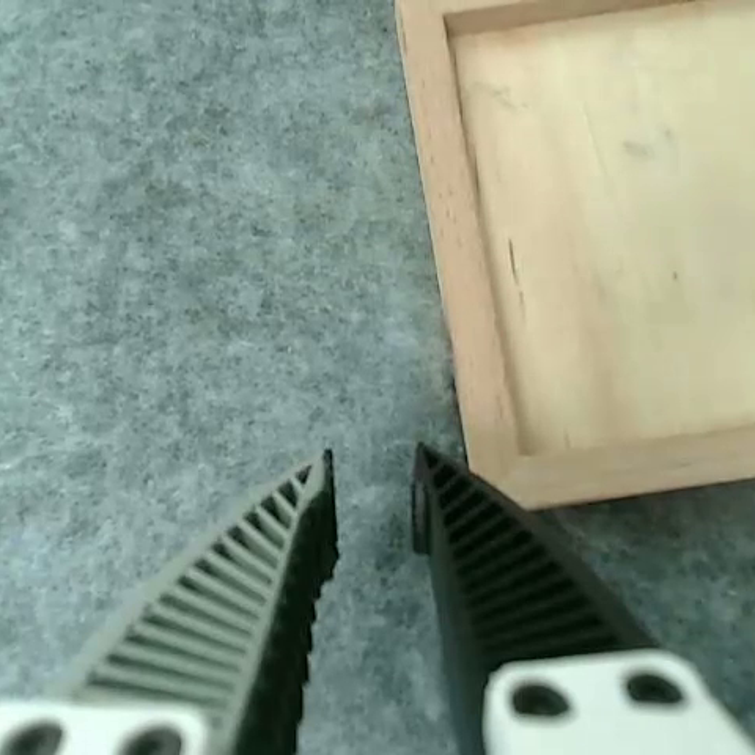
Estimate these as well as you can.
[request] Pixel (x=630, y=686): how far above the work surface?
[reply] Around 2.9 inches.
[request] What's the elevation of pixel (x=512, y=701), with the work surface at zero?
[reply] Around 3.0 inches.
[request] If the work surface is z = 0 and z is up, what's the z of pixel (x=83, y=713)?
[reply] Around 3.1 inches.
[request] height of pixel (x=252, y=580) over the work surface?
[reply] Around 2.2 inches.
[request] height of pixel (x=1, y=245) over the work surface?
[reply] Around 0.0 inches.
